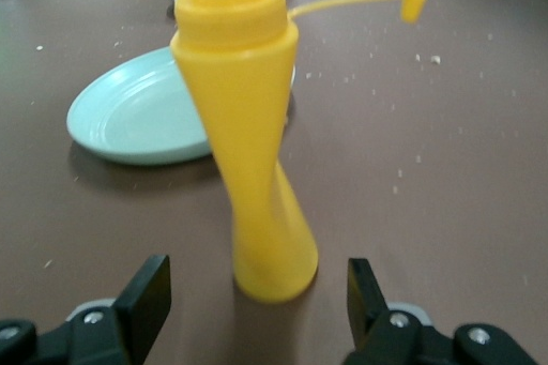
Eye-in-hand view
The planar move that aligns the end effector with the yellow squeeze bottle is 0.6 centimetres left and 8.9 centimetres up.
In camera coordinates, the yellow squeeze bottle has a depth of 12.9 centimetres.
